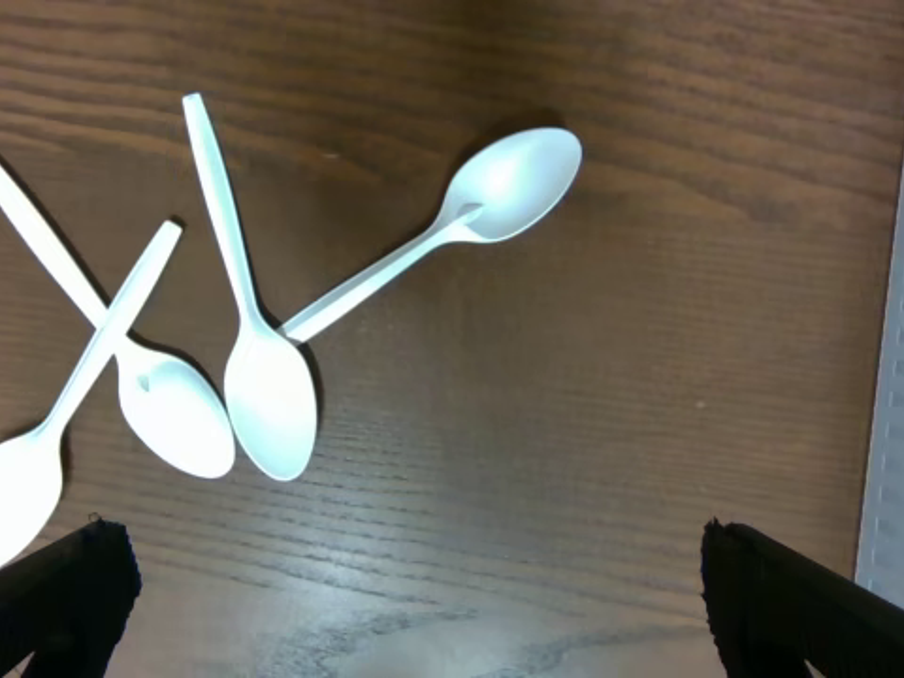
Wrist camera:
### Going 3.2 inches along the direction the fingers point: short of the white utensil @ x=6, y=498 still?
yep

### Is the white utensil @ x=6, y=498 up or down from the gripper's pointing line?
down

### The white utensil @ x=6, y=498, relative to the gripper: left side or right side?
left

